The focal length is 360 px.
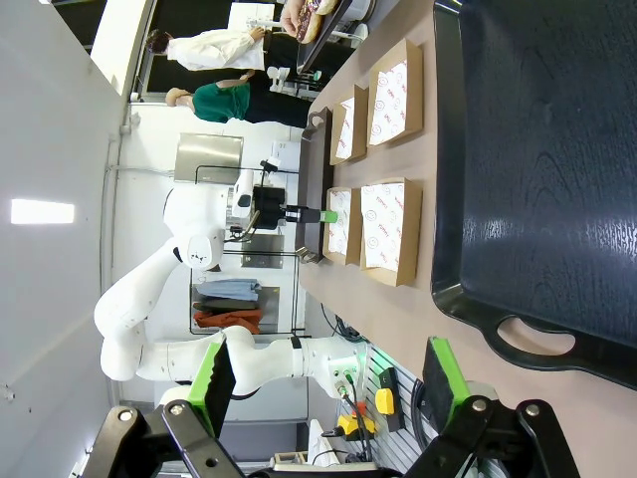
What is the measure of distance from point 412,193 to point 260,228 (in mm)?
351

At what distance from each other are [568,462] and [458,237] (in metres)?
0.323

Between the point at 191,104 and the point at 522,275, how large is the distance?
2.864 metres

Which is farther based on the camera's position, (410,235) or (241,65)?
(241,65)

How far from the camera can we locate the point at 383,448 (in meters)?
0.801

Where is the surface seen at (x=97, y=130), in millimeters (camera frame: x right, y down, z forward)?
(-2272, -1167, 3009)

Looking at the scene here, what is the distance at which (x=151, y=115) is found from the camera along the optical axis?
3853mm

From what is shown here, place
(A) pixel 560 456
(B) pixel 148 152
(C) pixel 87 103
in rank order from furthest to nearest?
1. (B) pixel 148 152
2. (C) pixel 87 103
3. (A) pixel 560 456

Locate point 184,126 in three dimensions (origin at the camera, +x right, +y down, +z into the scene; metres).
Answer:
(-1.668, -1.445, 3.972)

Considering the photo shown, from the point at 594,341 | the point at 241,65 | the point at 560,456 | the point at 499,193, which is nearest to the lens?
the point at 560,456

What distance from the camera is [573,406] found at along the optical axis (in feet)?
0.684

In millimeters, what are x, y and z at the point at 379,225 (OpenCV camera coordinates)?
(83, -32, 527)

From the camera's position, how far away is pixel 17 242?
5.869 feet

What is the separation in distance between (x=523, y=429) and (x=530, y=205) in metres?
0.241

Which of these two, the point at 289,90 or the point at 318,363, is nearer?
the point at 318,363

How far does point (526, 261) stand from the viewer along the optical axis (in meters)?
0.276

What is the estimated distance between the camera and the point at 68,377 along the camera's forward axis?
250.0cm

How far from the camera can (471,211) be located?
35.2 centimetres

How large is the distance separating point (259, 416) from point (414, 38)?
4.650 m

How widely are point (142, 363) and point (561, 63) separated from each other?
1.001 meters

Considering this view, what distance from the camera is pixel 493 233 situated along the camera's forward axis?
1.046 feet

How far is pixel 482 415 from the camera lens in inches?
3.36

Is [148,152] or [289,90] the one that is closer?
[289,90]
